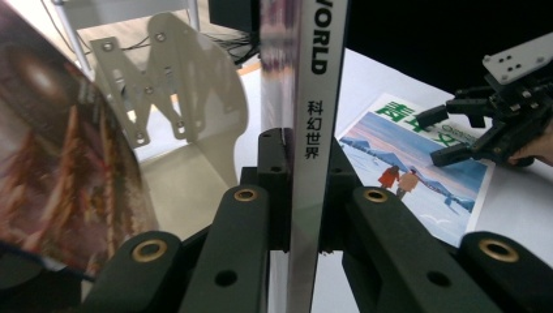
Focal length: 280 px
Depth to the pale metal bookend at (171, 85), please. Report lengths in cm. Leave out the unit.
31.4
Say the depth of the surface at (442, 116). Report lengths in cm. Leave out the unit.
40.3
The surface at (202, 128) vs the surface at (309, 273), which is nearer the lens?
surface at (309, 273)
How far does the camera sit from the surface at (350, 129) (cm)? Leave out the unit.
40.5
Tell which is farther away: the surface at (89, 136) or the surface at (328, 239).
surface at (89, 136)
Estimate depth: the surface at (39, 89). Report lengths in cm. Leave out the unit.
18.5
